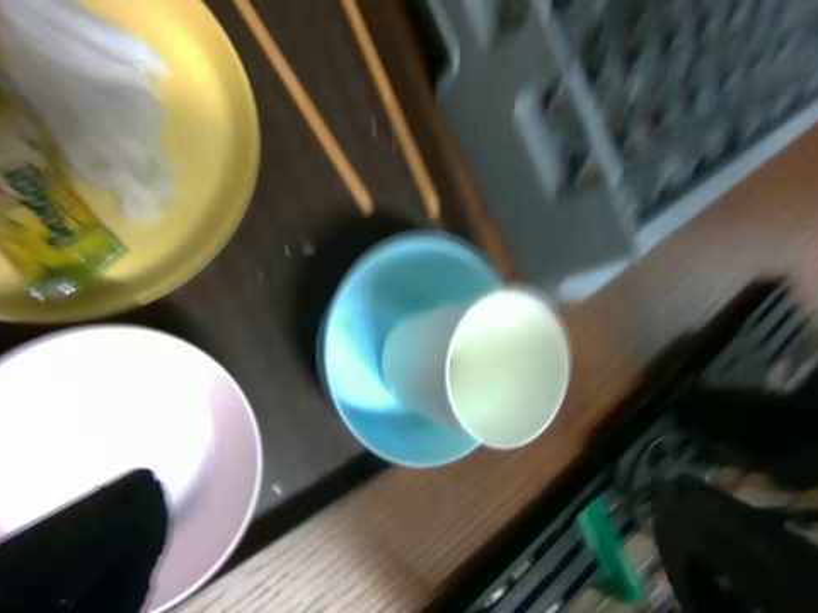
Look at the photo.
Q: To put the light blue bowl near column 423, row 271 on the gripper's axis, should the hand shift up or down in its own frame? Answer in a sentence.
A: For pointing at the light blue bowl near column 423, row 271, the required vertical shift in the tool frame is down.
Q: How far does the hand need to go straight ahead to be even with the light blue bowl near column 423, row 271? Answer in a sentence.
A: Measured along the approach axis, the fingertips are short of the light blue bowl by 22.9 cm.
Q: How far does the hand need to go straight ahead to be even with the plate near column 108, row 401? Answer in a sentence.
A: Measured along the approach axis, the fingertips are short of the plate near column 108, row 401 by 13.7 cm.
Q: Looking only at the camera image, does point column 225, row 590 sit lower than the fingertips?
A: Yes.
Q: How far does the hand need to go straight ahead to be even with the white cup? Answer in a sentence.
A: Measured along the approach axis, the fingertips are short of the white cup by 20.1 cm.
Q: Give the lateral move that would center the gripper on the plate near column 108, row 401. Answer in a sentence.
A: To line the gripper up with the plate near column 108, row 401, it needs to move 13.8 cm to the left.
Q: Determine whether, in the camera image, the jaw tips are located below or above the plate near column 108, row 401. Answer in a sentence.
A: The jaw tips appear below the plate near column 108, row 401 in the camera image.
